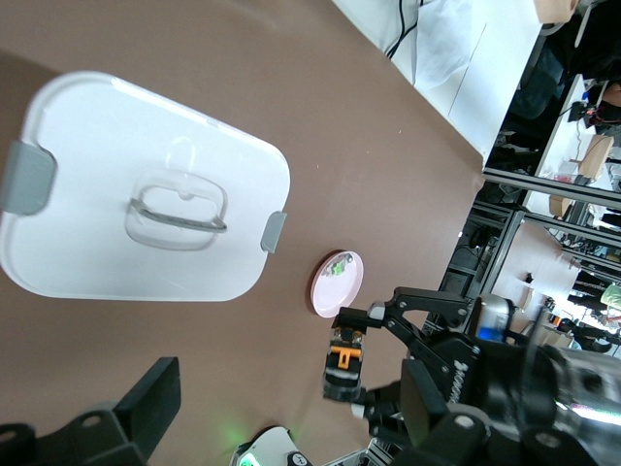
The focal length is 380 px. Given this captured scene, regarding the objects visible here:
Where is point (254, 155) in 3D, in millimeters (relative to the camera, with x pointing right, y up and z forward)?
(-78, 108, 500)

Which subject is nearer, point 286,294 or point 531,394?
point 531,394

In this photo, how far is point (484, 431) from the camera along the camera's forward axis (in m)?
0.10

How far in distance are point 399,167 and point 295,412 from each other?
727mm

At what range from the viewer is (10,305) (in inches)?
19.60

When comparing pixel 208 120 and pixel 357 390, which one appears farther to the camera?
pixel 208 120

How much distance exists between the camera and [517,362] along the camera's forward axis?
10.01 inches

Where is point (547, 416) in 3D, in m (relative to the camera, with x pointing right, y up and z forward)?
(0.144, -0.110, 0.229)

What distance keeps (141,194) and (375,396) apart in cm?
32.0

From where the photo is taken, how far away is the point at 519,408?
0.24 metres

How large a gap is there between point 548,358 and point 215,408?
745 mm

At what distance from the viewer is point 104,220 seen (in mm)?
398

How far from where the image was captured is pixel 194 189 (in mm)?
457

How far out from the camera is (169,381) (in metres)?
0.14

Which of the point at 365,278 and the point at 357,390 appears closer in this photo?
the point at 357,390

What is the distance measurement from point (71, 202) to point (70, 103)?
94mm

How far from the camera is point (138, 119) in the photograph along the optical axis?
388 millimetres

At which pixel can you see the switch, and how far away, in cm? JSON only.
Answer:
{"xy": [344, 364], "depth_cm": 31.5}
